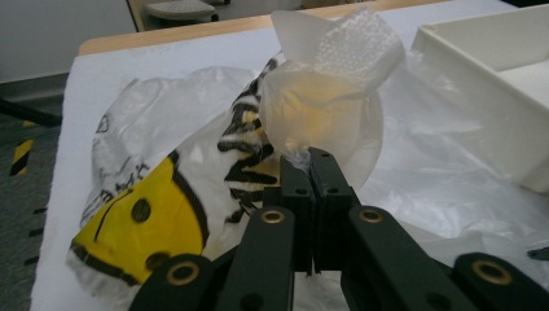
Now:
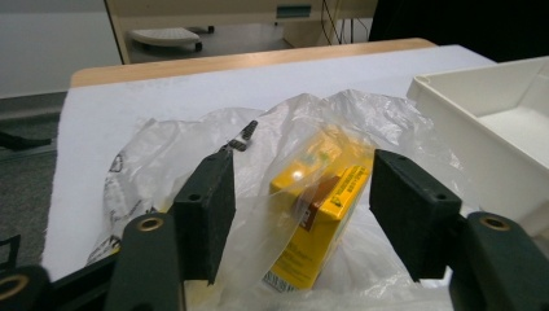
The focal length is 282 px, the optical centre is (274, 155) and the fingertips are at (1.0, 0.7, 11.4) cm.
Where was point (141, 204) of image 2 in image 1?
[131, 160]
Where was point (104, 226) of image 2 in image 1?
[94, 183]
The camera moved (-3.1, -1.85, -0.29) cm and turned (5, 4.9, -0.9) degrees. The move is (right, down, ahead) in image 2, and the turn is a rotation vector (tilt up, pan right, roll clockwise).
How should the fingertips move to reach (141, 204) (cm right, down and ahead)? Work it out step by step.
Match in image 1: (131, 160)
Lens distortion: small
Without the rotation = (131, 160) rotated by (-5, -4.9, 0.9) degrees = (98, 183)
Parallax in x = 98 − 141 = -43 px
Pixels from centre = 98 − 274 = -176 px
Depth = (focal length × move right − pixels from centre × move ahead) ÷ parallax = (282 × (-3.1) − (-176) × (-0.29)) ÷ (-43) = (-874.2 − 51.04) ÷ (-43) = -925.24 ÷ (-43) = 21.5 cm
Right of the camera = (x − centre x) × depth ÷ focal length = (141 − 274) × 21.5 ÷ 282 = -10.1 cm
Down from the camera = (y − centre y) × depth ÷ focal length = (204 − 155) × 21.5 ÷ 282 = 3.7 cm
From the fingertips = (right, down, depth) − fingertips = (-10.1, 3.7, 21.5) − (1.0, 0.7, 11.4) = (-11.1, 3.0, 10.1) cm
Would the fingertips close on that exact spot? no
